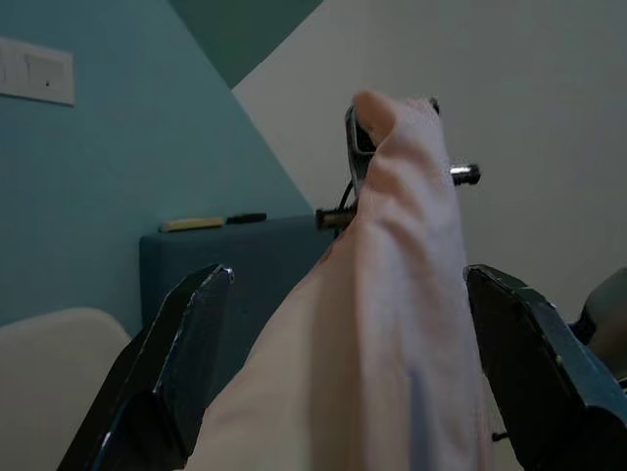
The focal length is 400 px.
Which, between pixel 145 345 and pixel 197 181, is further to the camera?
pixel 197 181

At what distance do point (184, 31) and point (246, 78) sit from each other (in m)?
0.175

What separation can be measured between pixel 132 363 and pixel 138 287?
2.890ft

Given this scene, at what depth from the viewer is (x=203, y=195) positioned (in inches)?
37.05

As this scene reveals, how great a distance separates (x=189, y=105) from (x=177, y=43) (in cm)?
13.2

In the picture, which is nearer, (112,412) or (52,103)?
(112,412)

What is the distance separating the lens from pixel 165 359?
7.0 cm

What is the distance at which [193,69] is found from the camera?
0.903 meters

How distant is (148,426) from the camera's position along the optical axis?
0.221 ft

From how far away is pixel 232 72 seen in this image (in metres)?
0.972

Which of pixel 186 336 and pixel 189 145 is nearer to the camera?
pixel 186 336

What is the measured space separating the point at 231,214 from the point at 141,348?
93.9 centimetres

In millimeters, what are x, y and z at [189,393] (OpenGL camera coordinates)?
(-25, -31, -78)

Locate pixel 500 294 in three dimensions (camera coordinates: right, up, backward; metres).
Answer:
(0.042, -0.014, -0.090)

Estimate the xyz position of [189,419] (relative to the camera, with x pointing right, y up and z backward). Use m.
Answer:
(-0.025, -0.037, -0.079)

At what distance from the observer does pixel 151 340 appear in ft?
0.244

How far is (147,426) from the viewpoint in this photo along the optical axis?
0.067 metres

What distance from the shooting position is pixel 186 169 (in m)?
0.913

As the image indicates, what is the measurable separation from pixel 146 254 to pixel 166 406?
865 mm

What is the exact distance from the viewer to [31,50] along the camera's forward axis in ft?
2.218

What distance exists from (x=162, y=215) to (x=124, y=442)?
0.888 metres
